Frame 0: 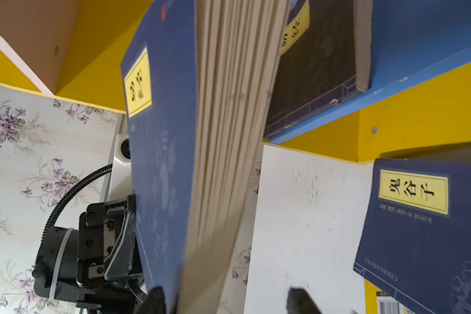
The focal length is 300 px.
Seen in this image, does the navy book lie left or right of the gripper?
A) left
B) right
B
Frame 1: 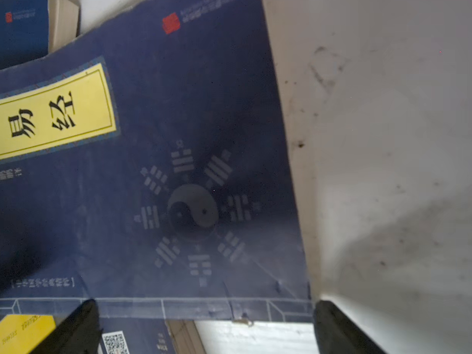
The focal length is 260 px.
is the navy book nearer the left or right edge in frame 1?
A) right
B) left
B
